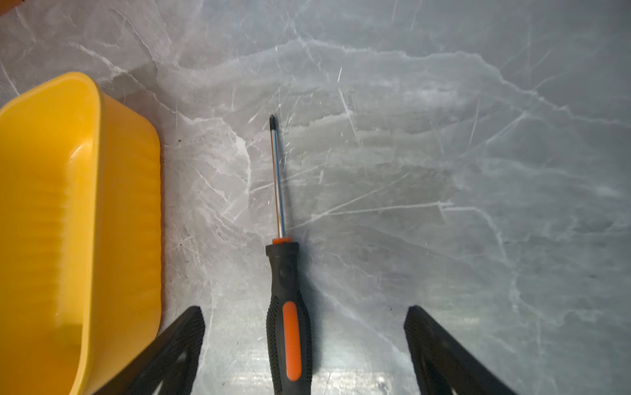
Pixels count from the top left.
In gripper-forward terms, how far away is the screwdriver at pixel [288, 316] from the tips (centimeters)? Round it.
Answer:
3 centimeters.
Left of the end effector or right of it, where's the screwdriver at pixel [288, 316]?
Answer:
Left.
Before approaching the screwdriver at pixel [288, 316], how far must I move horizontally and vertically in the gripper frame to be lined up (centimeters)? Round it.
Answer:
Left: 1 centimeter / down: 4 centimeters.
